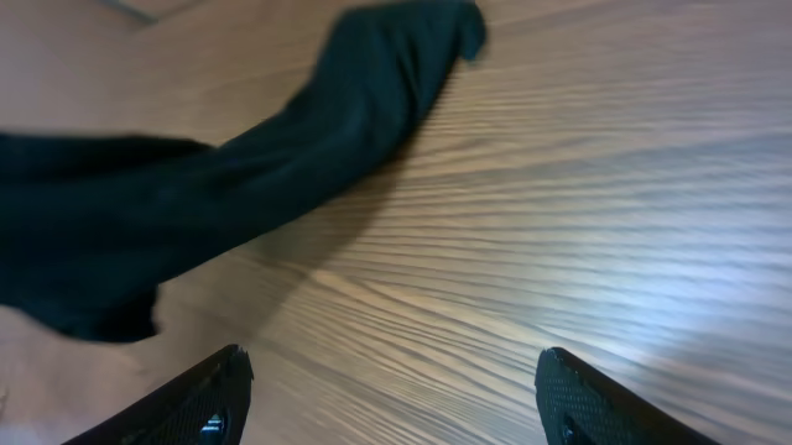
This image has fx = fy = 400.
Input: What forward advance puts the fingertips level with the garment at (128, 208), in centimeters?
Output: Looks like 15.1 cm.
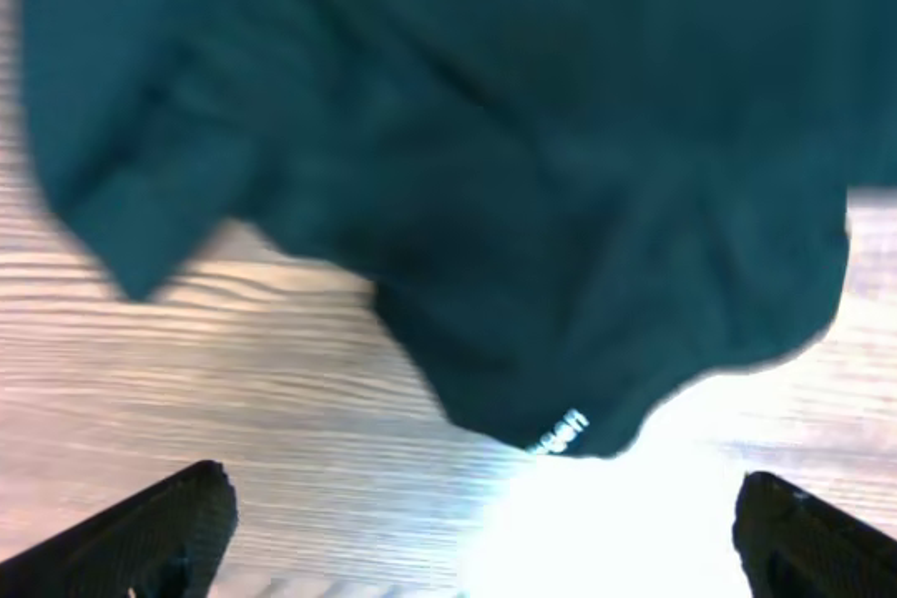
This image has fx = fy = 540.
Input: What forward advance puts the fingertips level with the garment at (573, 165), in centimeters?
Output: Looks like 15.0 cm.
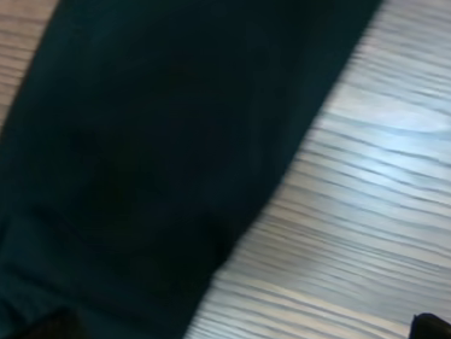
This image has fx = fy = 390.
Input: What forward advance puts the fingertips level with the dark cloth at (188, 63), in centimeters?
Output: Looks like 15.1 cm.
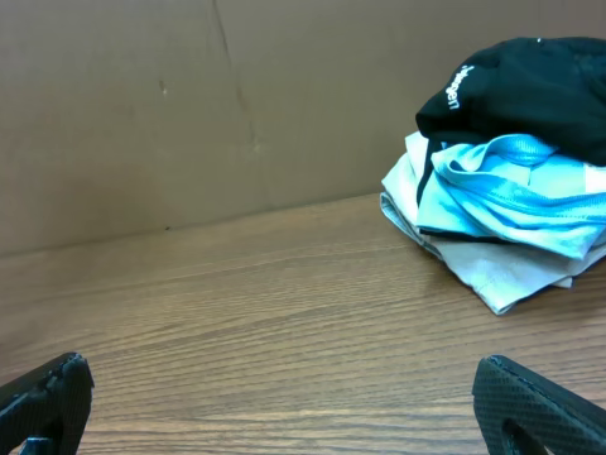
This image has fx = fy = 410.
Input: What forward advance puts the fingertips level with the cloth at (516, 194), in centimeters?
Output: Looks like 23.1 cm.
